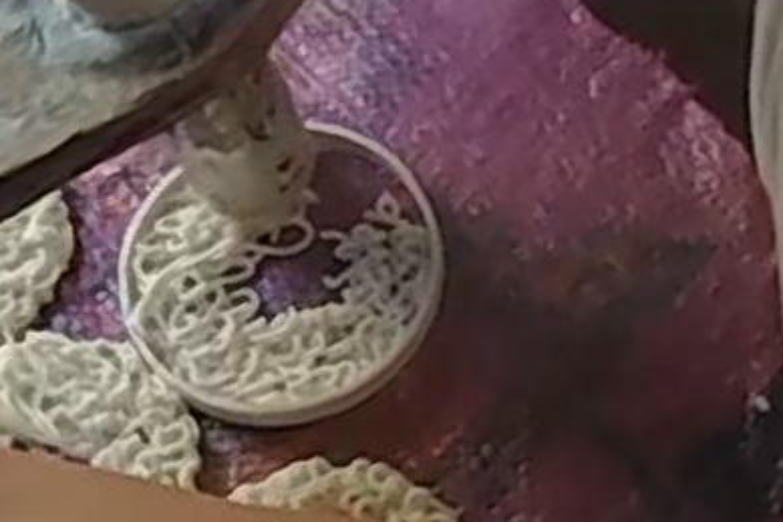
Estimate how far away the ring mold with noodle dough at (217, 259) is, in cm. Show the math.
Edge pixels: (117, 274), (445, 274)
Real span ≈ 8.9 cm
Apparent span = 445 − 117 = 328 px
Focal length ≈ 1380 px
Distance = focal length × real span / apparent span = 1380 × 8.9 / 328 = 37.4 cm
